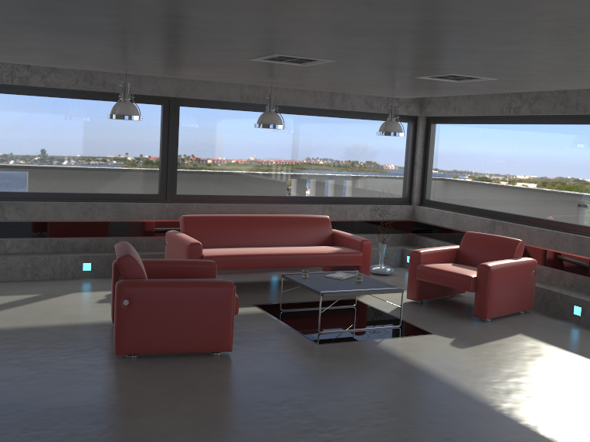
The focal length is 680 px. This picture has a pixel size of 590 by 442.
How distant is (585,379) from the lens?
6110 millimetres

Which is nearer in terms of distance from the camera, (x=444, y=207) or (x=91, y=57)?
(x=91, y=57)

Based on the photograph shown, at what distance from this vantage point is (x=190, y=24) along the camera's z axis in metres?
4.27

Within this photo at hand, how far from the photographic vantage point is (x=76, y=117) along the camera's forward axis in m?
9.08

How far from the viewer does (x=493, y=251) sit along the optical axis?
8614mm

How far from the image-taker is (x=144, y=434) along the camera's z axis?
14.6 feet

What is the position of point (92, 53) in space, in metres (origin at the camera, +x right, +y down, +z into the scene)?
(-1.86, -1.53, 6.20)

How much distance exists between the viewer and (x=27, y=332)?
6442 mm

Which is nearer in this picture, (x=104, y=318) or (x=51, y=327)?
(x=51, y=327)

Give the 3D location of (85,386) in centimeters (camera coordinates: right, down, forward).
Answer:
(-160, 126, 519)

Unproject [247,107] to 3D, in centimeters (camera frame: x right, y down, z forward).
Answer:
(-70, -168, 1009)

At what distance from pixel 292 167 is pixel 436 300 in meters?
3.15

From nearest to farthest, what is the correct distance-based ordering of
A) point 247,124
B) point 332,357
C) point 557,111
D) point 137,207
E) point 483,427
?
point 483,427 < point 332,357 < point 557,111 < point 137,207 < point 247,124

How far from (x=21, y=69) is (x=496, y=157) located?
6664 millimetres

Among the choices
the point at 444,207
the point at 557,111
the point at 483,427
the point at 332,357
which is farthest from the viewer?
the point at 444,207

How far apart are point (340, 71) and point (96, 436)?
4022mm

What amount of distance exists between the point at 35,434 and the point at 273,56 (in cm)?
344

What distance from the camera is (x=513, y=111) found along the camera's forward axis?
9.50 meters

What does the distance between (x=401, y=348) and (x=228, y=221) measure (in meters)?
3.43

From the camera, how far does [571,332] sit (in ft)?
25.1

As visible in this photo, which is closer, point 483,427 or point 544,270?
point 483,427

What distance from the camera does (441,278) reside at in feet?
26.8

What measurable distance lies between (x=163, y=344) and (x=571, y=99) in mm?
5927
